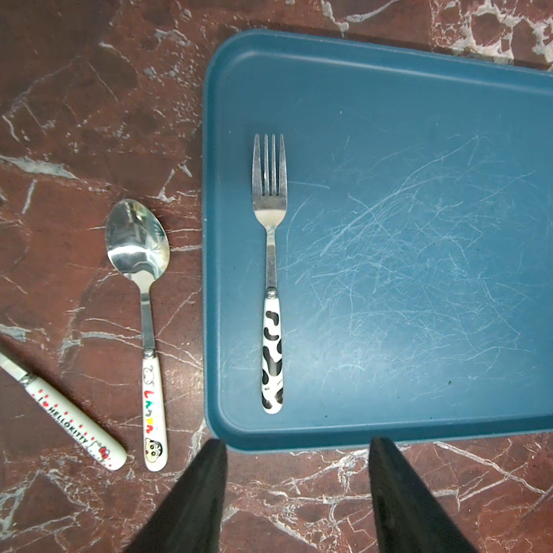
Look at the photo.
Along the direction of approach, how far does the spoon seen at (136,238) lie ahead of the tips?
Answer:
115 mm
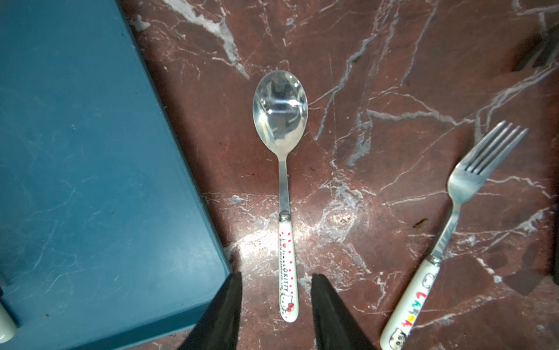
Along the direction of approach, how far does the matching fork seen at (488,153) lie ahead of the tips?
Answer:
63 mm
